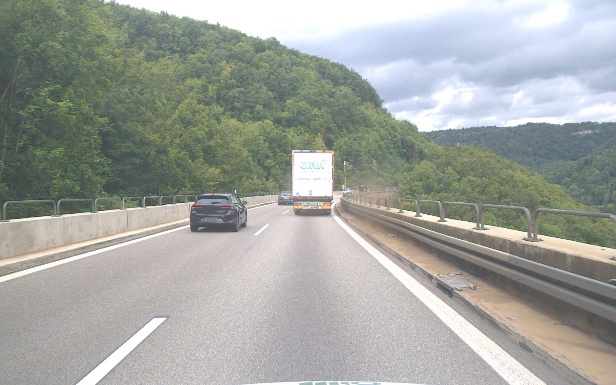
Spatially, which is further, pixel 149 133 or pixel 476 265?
pixel 149 133

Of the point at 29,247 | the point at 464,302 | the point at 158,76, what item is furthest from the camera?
the point at 158,76

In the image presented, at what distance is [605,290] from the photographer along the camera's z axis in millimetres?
4520

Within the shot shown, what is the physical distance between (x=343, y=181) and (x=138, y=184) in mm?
25806

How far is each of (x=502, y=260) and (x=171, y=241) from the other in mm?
10924

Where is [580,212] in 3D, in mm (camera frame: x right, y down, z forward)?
(2866, 239, 5554)

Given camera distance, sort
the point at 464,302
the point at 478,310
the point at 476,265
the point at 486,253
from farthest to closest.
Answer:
the point at 476,265
the point at 486,253
the point at 464,302
the point at 478,310

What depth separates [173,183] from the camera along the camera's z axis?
41282mm

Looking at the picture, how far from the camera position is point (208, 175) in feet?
138

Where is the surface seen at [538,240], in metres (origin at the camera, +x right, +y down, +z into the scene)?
(2.82, 0.61, 6.49)

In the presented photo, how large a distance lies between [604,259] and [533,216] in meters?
1.67

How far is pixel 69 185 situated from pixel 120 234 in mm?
10449

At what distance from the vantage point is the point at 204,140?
51.9 meters

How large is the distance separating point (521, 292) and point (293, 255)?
615 centimetres

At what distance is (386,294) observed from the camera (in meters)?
7.74

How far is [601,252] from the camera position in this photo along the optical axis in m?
5.22

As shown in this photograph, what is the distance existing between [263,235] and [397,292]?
10.3m

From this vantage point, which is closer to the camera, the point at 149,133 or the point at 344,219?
the point at 344,219

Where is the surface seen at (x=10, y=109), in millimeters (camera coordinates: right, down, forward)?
(-17969, -4549, 30788)

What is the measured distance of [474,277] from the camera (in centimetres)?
820

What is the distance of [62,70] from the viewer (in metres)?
25.6

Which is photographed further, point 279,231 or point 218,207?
point 279,231

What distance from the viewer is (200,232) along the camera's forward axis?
19.2m
